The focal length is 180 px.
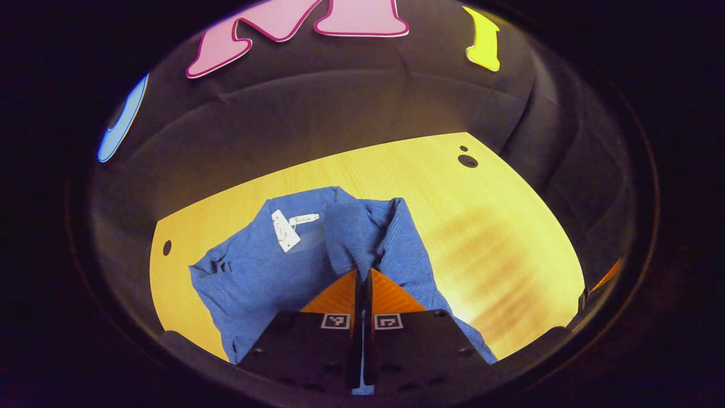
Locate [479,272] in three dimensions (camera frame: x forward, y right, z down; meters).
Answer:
(0.258, 0.212, 0.131)

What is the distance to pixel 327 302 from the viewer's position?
0.09 m

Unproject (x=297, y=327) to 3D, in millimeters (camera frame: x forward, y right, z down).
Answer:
(64, -30, 63)

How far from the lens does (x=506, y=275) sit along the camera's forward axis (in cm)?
24.7

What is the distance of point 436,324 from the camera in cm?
6.5

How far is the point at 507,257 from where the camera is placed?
267 mm

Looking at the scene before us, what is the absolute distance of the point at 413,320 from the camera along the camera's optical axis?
71 mm

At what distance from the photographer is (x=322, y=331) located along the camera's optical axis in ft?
0.21

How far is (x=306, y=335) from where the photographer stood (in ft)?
0.19

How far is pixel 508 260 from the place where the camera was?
26.3 cm

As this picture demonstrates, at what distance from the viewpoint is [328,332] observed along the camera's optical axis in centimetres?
6.3

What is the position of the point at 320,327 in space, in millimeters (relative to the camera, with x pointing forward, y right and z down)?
(67, -20, 63)
